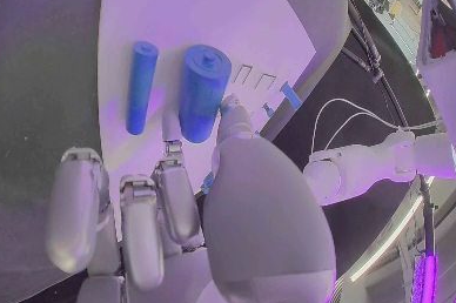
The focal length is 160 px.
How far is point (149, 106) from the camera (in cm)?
11.3
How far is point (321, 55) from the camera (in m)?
0.32
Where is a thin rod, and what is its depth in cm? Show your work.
Position in the image: (141, 86)
Edge pixels: (135, 134), (146, 43)
Apparent size = √((146 - 135)² + (134 - 43)²) = 92 px
Actual size ≈ 4.9 cm
Depth = focal length · actual size / apparent size = 160 · 4.9 / 92 = 8.5 cm
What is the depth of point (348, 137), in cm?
56.0
